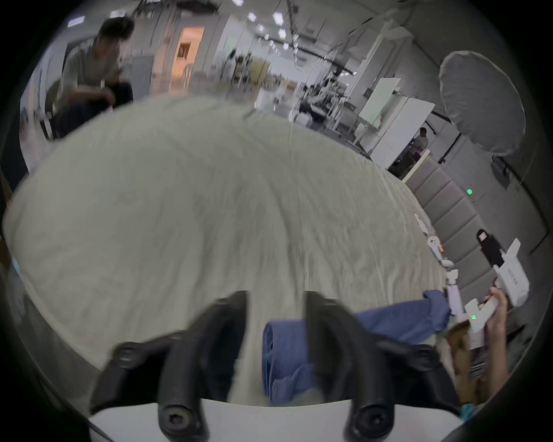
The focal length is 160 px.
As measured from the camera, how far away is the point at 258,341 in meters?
0.17

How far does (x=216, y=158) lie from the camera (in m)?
0.34

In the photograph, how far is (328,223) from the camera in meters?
0.35

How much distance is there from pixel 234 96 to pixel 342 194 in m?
3.58

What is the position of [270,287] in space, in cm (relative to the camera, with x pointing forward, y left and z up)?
(21.6, 0.8, -9.1)

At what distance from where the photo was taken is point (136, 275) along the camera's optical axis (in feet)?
0.49

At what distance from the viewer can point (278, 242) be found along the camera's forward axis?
0.876 feet

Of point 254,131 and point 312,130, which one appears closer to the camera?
point 254,131

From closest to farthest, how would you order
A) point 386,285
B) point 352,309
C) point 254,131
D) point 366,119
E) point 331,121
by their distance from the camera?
1. point 352,309
2. point 386,285
3. point 254,131
4. point 366,119
5. point 331,121

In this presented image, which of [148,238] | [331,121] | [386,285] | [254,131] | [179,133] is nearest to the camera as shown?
[148,238]

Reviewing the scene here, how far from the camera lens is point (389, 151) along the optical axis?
7.948 ft

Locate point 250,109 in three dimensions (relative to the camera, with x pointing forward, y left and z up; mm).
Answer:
(690, 133, 562)

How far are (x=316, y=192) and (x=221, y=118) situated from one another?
0.44 metres

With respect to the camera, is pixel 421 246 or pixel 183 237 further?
pixel 421 246

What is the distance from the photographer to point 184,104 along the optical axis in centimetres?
52.4

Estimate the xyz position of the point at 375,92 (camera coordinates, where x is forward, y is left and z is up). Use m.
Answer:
(2.809, -2.527, 3.310)

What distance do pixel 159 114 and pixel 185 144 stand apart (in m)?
0.28

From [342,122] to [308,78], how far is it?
2.15m

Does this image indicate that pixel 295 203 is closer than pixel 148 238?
No

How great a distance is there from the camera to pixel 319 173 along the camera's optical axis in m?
0.48

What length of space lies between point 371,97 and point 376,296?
4840mm

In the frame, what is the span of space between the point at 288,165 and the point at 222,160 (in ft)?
0.60

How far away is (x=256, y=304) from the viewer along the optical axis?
0.637ft
